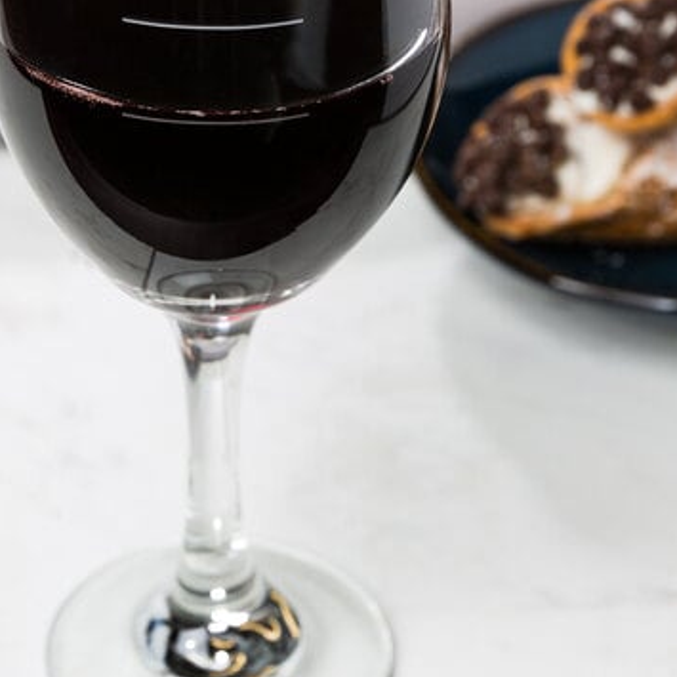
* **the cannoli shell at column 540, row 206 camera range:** 0.742 m
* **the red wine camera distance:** 0.560 m
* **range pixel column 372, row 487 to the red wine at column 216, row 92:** 0.158 m
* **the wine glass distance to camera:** 0.561 m
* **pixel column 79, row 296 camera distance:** 0.746 m
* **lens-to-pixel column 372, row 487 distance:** 0.691 m
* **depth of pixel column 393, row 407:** 0.713 m
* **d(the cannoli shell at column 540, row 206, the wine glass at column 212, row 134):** 0.198 m
